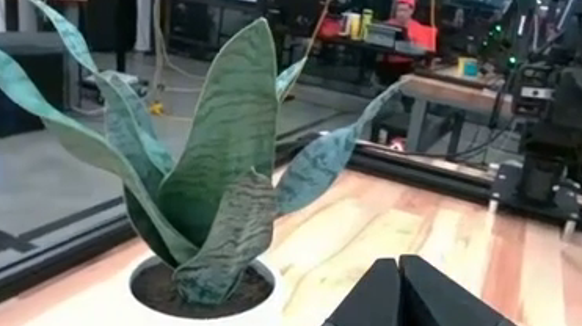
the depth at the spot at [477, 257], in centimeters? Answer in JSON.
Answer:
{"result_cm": 54.4}
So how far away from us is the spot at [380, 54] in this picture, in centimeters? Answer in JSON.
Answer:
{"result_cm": 355.6}
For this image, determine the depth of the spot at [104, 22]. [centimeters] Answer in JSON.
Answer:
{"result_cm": 388.9}
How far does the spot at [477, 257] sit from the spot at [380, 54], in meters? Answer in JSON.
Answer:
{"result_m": 3.162}
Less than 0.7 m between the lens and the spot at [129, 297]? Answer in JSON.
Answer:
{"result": true}
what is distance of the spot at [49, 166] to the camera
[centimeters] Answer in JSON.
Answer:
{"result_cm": 280.4}
